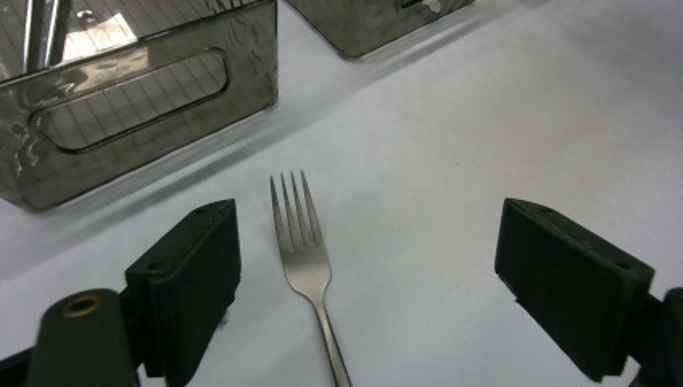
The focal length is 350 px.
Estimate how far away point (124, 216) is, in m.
0.181
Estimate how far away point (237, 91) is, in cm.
19.3
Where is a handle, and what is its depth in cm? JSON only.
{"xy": [337, 365], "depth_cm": 16.2}
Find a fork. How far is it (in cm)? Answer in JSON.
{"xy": [300, 237], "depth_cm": 18.8}
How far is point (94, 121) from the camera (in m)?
0.202
